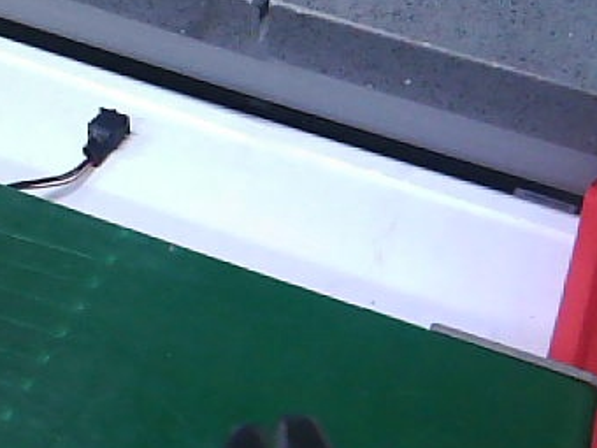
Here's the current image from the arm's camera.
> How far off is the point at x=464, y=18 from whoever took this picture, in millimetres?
509 millimetres
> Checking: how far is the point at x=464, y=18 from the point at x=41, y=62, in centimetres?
29.1 centimetres
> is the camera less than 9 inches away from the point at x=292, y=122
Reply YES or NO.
NO
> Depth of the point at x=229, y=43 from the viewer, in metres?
0.539 metres
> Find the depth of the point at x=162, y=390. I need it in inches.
14.1 inches
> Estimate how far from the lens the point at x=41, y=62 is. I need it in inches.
23.7 inches
